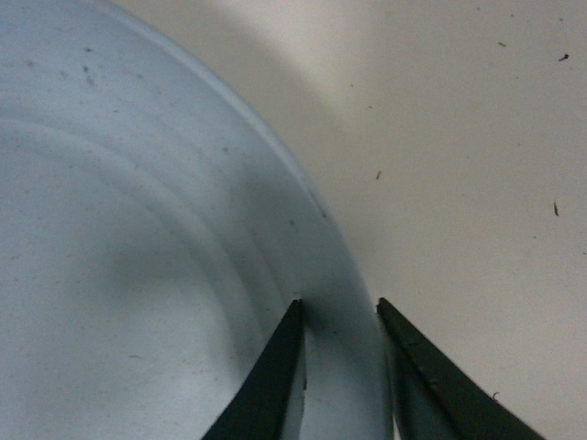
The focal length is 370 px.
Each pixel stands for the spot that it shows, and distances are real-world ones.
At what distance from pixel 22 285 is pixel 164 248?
0.133 ft

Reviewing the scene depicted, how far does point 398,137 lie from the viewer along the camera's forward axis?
108 mm

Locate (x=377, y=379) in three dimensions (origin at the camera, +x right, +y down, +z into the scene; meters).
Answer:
(0.020, 0.037, 0.087)

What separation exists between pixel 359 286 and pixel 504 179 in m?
0.06

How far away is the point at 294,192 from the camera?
0.325 feet

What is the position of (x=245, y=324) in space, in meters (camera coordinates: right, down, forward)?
(-0.014, 0.029, 0.104)

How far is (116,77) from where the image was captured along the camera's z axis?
92 millimetres

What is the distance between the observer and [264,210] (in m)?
0.10

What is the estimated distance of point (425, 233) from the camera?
4.35 inches

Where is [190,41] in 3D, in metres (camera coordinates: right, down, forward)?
(-0.029, -0.051, 0.100)

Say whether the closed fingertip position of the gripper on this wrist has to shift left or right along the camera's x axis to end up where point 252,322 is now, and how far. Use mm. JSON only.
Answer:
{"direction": "left", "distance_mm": 20}

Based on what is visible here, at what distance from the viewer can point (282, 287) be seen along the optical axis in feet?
0.33

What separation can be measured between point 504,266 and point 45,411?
0.14m

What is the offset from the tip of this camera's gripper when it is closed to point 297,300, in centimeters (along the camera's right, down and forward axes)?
(-0.7, -0.3, -0.6)

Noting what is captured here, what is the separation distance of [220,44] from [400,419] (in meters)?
0.11

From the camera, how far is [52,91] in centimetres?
9.5

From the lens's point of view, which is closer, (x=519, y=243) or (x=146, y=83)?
(x=146, y=83)

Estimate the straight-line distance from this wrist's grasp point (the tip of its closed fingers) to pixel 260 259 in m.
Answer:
0.02

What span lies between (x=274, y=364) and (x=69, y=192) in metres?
0.07

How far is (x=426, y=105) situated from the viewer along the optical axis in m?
0.11

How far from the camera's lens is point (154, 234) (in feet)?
0.33

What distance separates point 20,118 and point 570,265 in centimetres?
16.6

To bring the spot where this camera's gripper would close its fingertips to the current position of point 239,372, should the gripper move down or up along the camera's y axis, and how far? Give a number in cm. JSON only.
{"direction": "down", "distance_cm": 2.0}
